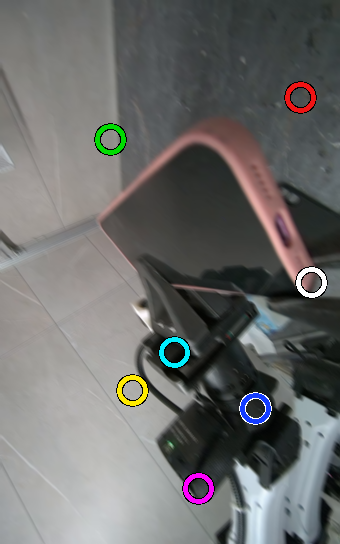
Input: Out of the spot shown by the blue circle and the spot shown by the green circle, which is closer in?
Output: The spot shown by the blue circle
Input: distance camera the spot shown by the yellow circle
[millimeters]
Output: 564 millimeters
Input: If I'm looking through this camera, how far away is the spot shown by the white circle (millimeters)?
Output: 69 millimeters
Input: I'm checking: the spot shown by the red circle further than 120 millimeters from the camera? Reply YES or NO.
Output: YES
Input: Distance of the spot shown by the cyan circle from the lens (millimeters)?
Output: 170 millimeters
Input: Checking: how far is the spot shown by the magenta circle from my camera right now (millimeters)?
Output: 160 millimeters
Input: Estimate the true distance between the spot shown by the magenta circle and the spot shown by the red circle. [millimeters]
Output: 439 millimeters
